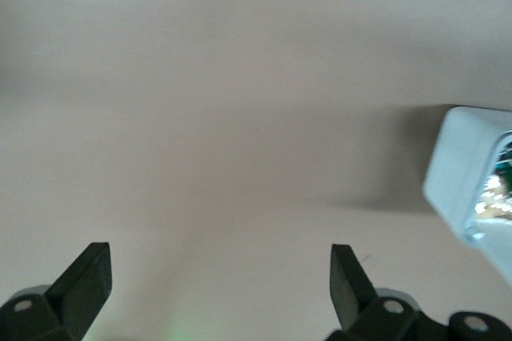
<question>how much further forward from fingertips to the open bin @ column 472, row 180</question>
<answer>Measured along the approach axis, the fingertips are short of the open bin @ column 472, row 180 by 25.6 cm.</answer>
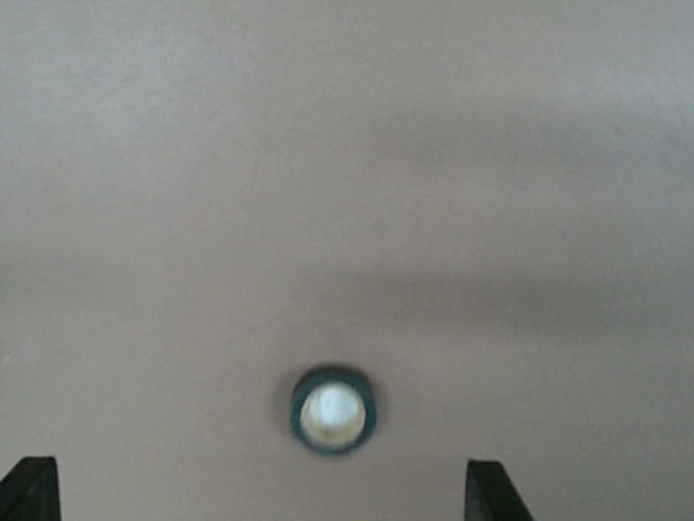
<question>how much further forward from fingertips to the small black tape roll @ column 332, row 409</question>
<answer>Measured along the approach axis, the fingertips are short of the small black tape roll @ column 332, row 409 by 24.4 cm.</answer>
